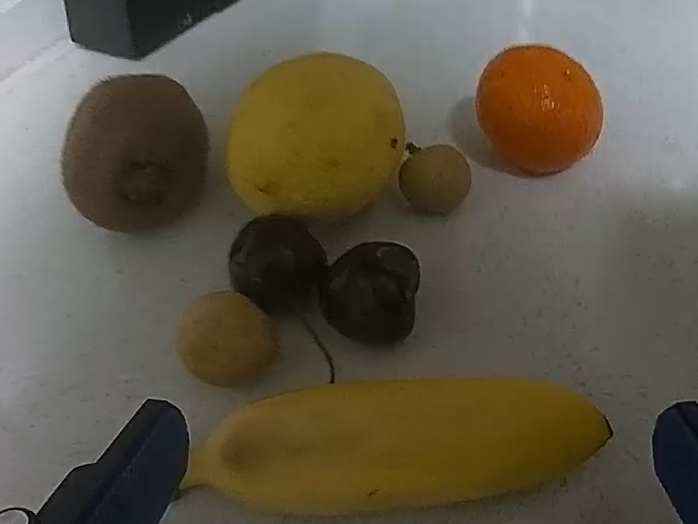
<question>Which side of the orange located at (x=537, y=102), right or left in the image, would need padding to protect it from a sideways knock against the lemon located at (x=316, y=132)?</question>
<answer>left</answer>
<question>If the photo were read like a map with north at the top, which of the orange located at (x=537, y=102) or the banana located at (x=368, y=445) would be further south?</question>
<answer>the banana</answer>
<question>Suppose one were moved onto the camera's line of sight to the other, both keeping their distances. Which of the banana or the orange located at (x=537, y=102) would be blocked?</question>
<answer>the orange</answer>
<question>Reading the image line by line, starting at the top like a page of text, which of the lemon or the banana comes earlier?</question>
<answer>the lemon</answer>
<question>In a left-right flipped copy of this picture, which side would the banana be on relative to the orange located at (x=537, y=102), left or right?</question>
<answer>right</answer>
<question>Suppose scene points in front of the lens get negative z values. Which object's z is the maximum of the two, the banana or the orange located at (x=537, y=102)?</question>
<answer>the banana</answer>
